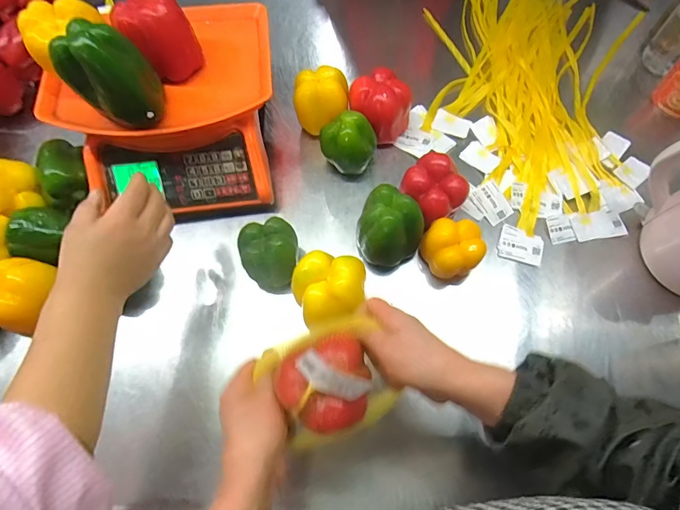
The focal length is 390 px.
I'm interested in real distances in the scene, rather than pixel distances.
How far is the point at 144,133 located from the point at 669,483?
0.63m

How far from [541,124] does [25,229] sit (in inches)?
29.33

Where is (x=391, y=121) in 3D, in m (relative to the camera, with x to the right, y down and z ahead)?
(0.080, -0.198, 0.577)

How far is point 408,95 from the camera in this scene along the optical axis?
580mm

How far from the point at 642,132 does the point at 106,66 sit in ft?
2.83

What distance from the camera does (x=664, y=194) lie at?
0.49m

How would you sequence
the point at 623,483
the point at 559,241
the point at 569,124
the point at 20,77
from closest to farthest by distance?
the point at 623,483 → the point at 559,241 → the point at 569,124 → the point at 20,77

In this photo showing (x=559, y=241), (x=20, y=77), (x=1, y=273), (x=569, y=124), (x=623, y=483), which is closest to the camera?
(x=623, y=483)

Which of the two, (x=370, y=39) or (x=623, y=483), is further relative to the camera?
(x=370, y=39)

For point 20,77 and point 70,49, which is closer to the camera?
point 70,49

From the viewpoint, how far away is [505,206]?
568mm

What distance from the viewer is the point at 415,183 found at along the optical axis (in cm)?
51.8

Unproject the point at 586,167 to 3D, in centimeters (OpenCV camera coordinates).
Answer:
(39.3, -13.9, 58.2)

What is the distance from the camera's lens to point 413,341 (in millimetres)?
342

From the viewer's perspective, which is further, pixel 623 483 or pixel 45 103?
pixel 45 103

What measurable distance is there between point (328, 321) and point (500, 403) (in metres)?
0.20

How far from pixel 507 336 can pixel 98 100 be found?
606 millimetres

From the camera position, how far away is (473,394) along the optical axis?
318mm

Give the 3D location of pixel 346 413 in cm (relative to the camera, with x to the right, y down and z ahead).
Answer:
(0.8, 13.9, 34.5)

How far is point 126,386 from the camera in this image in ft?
1.71

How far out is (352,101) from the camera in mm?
589

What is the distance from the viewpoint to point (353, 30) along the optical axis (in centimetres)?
101.7

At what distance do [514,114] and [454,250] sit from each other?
0.996ft
